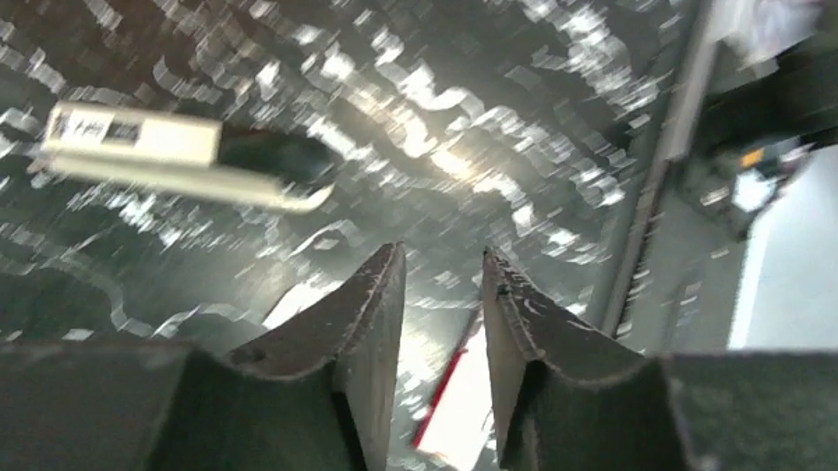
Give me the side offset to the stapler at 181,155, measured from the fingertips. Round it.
5 inches left

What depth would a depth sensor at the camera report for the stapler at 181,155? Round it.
~11 inches

